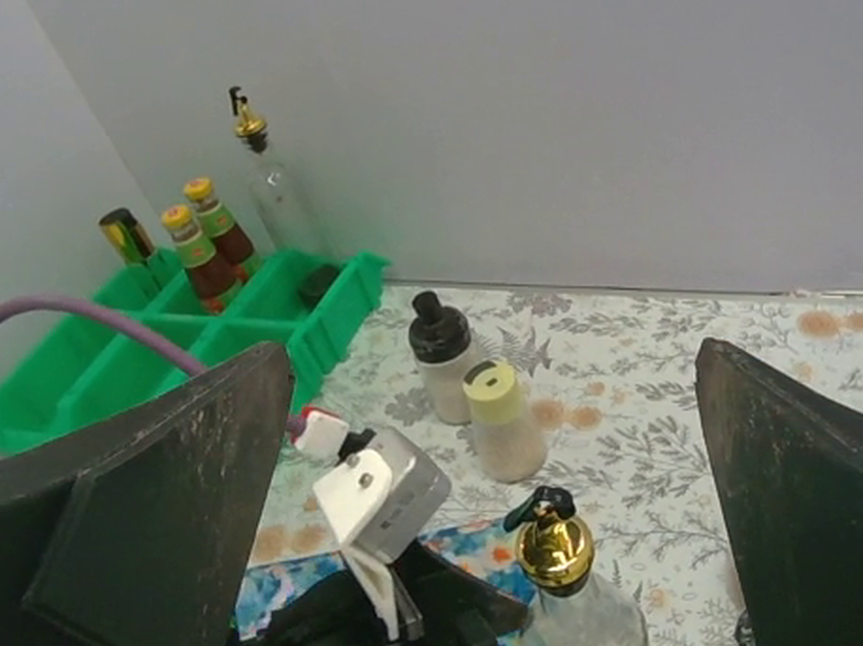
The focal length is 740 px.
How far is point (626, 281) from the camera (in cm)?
87.6
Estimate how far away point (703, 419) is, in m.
0.145
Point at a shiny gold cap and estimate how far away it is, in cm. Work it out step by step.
Pixel: (554, 549)
Endpoints: (519, 558), (583, 522)
Size in pixels = sqrt((583 - 519)^2 + (558 - 522)^2) = 73 px
Physical size: about 3.2 cm
Distance = focal length * physical size / size in pixels = 740 * 3.2 / 73 = 32.4 cm
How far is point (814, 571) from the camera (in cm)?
9.4
